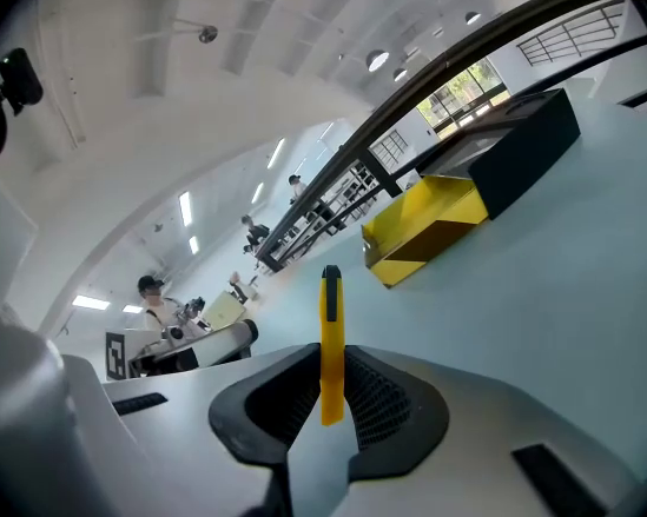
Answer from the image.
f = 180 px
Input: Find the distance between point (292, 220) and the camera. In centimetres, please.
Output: about 114.4 centimetres
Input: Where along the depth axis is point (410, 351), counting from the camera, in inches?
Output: about 6.3 inches
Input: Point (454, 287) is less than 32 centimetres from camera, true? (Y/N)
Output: Y
